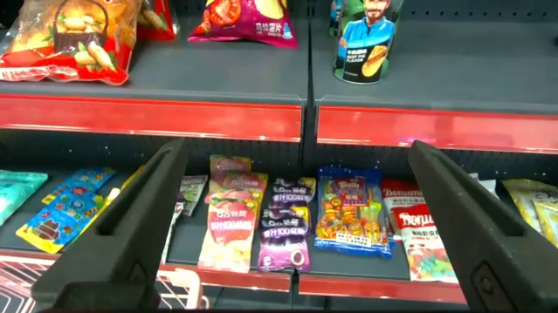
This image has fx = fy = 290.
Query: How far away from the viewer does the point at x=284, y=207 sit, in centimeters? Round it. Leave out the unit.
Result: 68
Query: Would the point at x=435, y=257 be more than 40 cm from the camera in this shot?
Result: Yep.
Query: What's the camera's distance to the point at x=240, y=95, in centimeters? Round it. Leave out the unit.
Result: 31
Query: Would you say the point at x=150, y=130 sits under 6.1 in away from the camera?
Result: Nope.
